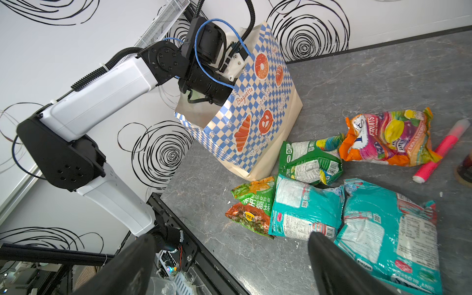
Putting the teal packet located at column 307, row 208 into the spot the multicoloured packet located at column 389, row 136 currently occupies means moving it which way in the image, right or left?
Right.
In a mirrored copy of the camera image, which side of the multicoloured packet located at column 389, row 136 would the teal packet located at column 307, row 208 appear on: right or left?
Right.
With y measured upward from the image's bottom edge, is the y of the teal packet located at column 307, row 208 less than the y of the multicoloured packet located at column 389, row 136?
Yes.
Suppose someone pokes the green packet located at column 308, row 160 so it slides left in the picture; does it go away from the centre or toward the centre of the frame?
Toward the centre.
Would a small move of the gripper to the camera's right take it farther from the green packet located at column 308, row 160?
No.
